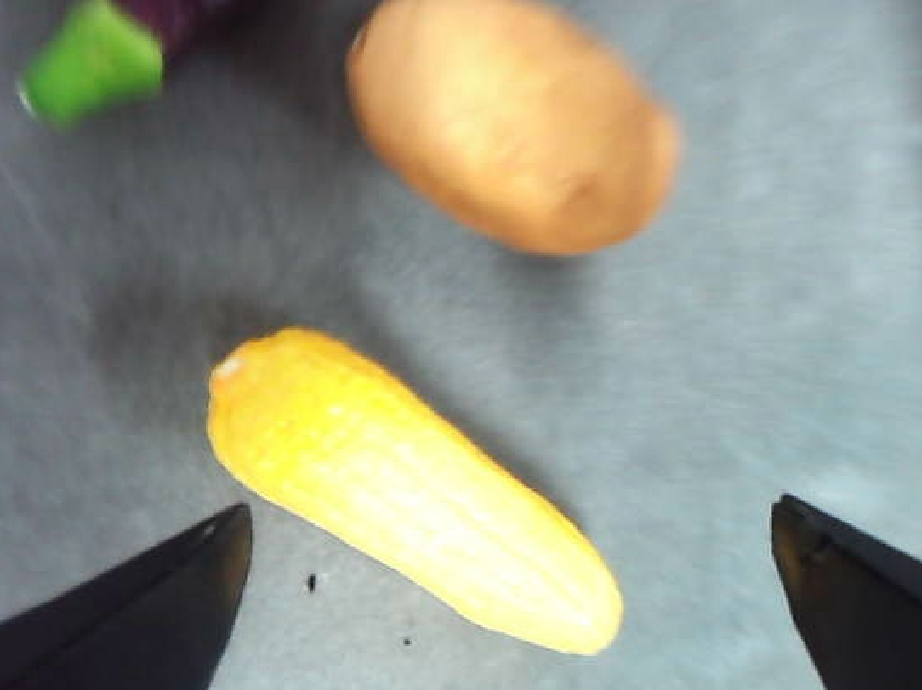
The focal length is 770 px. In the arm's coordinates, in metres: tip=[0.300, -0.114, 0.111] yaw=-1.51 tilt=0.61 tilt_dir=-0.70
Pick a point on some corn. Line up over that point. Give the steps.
Corn: at (409, 488)
Going straight down, the gripper lands at: (408, 496)
Error right in the image ≈ 0.000 m
Error up in the image ≈ 0.002 m
Image right, in the arm's axes = (cos(yaw), sin(yaw)) = (cos(-1.51), sin(-1.51)) = (0.061, -0.998)
Image up, in the arm's axes = (-sin(yaw), cos(yaw)) = (0.998, 0.061)
Move = error right · image right + error up · image up = 0.000 · (0.061, -0.998) + 0.002 · (0.998, 0.061) = (0.002, 0.000) m
New position = tip + move = (0.300, -0.114) + (0.002, 0.000) = (0.302, -0.114) m
Length of the move = √(0.002² + 0.000²) = 0.002 m
Lined up before moving (within 0.02 m)? 0.002 < 0.02, so yes
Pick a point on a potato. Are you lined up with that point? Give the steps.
Potato: at (512, 114)
Going straight down, the gripper lands at: (408, 496)
Error right in the image ≈ 0.021 m
Error up in the image ≈ 0.091 m
Image right, in the arm's axes = (cos(yaw), sin(yaw)) = (cos(-1.51), sin(-1.51)) = (0.061, -0.998)
Image up, in the arm's axes = (-sin(yaw), cos(yaw)) = (0.998, 0.061)
Move = error right · image right + error up · image up = 0.021 · (0.061, -0.998) + 0.091 · (0.998, 0.061) = (0.092, -0.015) m
New position = tip + move = (0.300, -0.114) + (0.092, -0.015) = (0.392, -0.129) m
Length of the move = √(0.092² + (-0.015)²) = 0.093 m
Lined up (within 0.02 m)? 0.093 ≥ 0.02, so no
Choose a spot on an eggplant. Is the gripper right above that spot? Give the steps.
Eggplant: at (126, 28)
Going straight down, the gripper lands at: (408, 496)
Error right in the image ≈ -0.063 m
Error up in the image ≈ 0.108 m
Image right, in the arm's axes = (cos(yaw), sin(yaw)) = (cos(-1.51), sin(-1.51)) = (0.061, -0.998)
Image up, in the arm's axes = (-sin(yaw), cos(yaw)) = (0.998, 0.061)
Move = error right · image right + error up · image up = -0.063 · (0.061, -0.998) + 0.108 · (0.998, 0.061) = (0.104, 0.069) m
New position = tip + move = (0.300, -0.114) + (0.104, 0.069) = (0.404, -0.045) m
Length of the move = √(0.104² + 0.069²) = 0.125 m
Lined up (within 0.02 m)? 0.125 ≥ 0.02, so no
